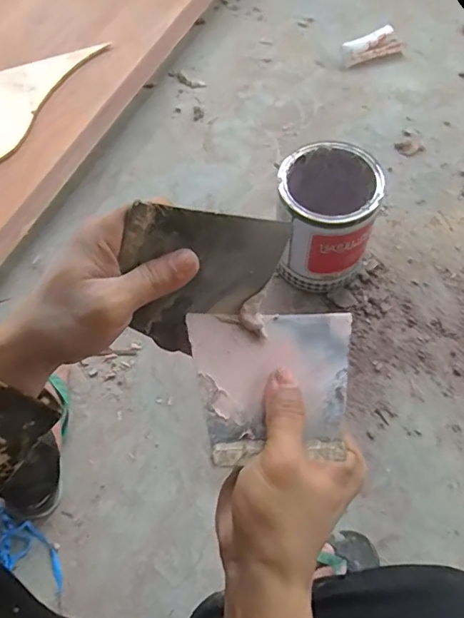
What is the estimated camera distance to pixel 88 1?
1.051 metres

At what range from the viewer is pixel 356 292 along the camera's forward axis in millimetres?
878

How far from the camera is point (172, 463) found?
2.556ft

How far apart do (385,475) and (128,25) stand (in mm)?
1014

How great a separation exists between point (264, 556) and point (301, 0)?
126.3 cm

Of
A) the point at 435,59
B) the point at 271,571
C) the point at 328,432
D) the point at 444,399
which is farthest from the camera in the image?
the point at 435,59

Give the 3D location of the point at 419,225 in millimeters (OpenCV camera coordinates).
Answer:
(354, -157, 933)

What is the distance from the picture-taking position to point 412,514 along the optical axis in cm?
72.3

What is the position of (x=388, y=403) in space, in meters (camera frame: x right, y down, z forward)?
(0.256, 0.155, 0.807)

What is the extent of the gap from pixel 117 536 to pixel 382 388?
0.476 meters

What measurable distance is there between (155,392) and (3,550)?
312mm

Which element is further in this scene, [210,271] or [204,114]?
[204,114]

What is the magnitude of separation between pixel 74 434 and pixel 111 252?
0.583m

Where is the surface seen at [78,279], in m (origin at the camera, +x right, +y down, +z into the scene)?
(-0.088, -0.017, 0.285)

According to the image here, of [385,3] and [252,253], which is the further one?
[385,3]

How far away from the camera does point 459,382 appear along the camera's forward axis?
2.677ft

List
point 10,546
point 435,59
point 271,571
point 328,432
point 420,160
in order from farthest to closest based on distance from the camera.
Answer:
1. point 435,59
2. point 420,160
3. point 10,546
4. point 328,432
5. point 271,571

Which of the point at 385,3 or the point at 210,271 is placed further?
the point at 385,3

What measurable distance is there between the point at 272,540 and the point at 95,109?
884 mm

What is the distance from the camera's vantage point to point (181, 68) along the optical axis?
3.619 feet

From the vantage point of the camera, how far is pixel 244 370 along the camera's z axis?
0.325 meters

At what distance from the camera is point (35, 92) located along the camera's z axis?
3.137 feet

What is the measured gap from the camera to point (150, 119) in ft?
3.431
